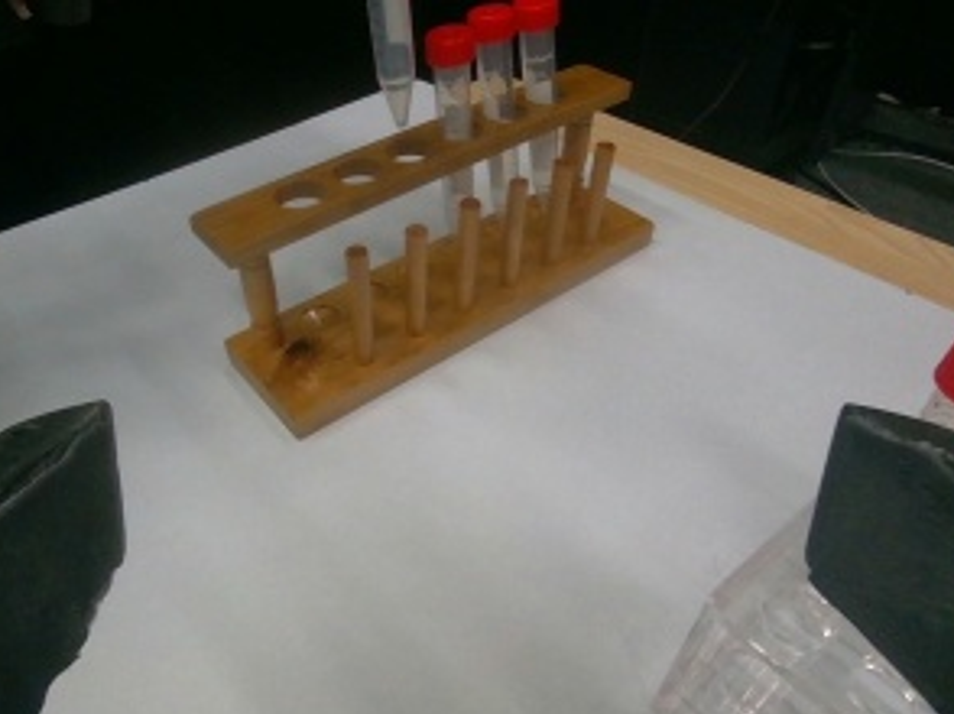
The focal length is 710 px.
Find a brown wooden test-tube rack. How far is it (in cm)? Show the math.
Position in the image: (322, 352)
Endpoints: (252, 323), (604, 182)
Size in pixels = √((604 - 252)² + (323 - 182)²) = 379 px
True size ≈ 19.2 cm
Distance = focal length × true size / size in pixels = 710 × 19.2 / 379 = 36.0 cm
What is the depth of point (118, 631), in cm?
25.2
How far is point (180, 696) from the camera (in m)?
0.236
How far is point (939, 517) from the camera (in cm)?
6.9
